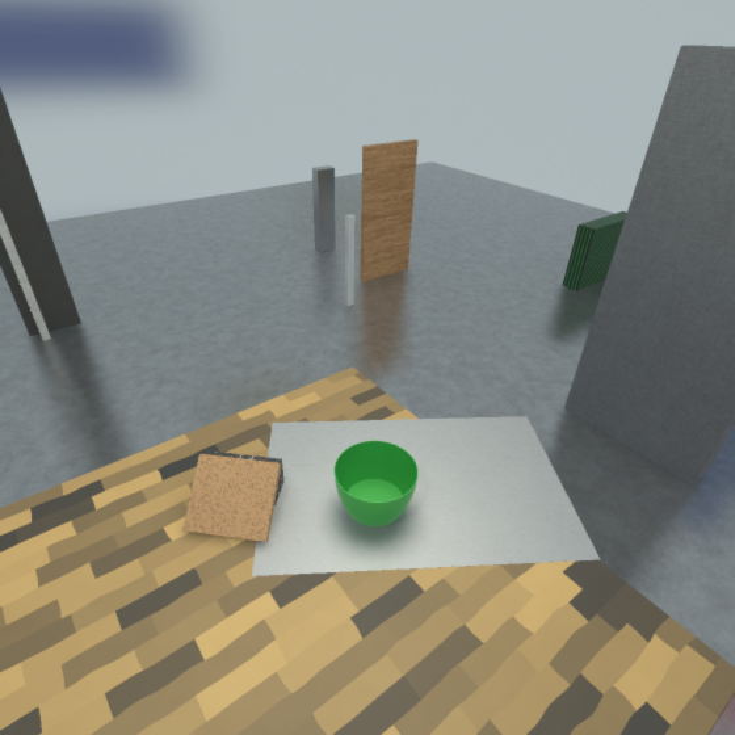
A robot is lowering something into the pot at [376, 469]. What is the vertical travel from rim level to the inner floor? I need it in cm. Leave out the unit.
7.4
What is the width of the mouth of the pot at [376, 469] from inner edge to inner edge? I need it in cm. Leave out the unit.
13.0
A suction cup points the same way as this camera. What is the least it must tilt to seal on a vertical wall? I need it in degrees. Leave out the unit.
34
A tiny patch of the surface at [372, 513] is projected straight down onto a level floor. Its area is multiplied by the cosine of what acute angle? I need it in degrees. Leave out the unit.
79
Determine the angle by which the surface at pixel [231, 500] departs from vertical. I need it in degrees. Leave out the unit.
52
